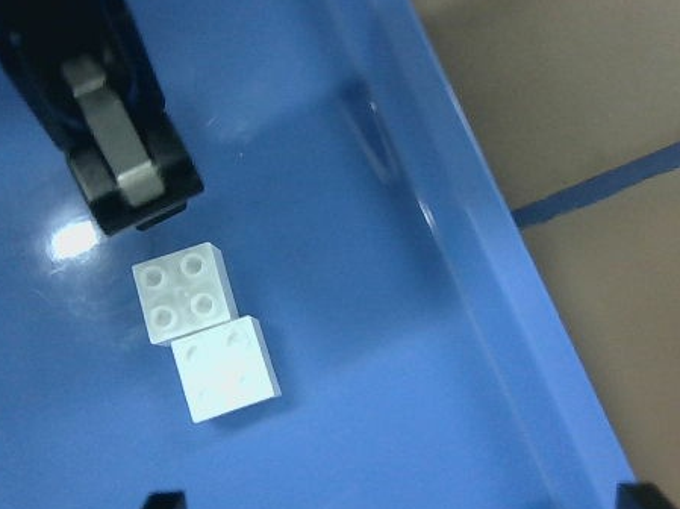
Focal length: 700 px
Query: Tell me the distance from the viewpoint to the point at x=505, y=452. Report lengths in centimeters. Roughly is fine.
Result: The estimated depth of the point at x=505, y=452 from the camera is 27 cm.
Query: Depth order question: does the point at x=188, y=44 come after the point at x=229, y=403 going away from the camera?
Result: Yes
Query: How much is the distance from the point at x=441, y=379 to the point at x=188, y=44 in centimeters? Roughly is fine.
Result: The Euclidean distance from the point at x=441, y=379 to the point at x=188, y=44 measures 18 cm.
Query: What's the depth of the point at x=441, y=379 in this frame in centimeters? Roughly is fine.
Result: Along the camera's viewing axis, the point at x=441, y=379 is 27 cm out.
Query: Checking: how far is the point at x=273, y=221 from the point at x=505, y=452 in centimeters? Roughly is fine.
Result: A straight line from the point at x=273, y=221 to the point at x=505, y=452 would be 13 cm long.
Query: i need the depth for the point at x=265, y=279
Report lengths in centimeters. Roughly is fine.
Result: The camera sees the point at x=265, y=279 at a depth of 29 cm.
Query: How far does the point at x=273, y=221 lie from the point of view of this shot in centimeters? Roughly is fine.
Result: The z-distance from the camera to the point at x=273, y=221 is 29 cm.
